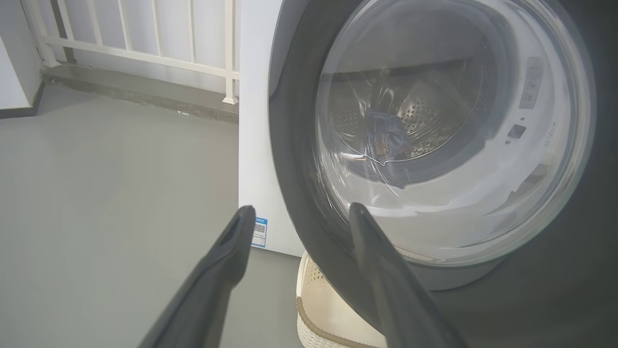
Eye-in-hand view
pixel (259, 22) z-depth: 34.2 centimeters
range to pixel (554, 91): 34.7 centimeters
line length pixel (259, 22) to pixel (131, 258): 59.4 centimeters
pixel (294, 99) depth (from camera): 36.6 centimeters
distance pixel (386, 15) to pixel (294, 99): 17.6 centimeters
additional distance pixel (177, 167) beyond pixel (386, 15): 54.0 centimeters
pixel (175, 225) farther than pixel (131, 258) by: 10.5 centimeters
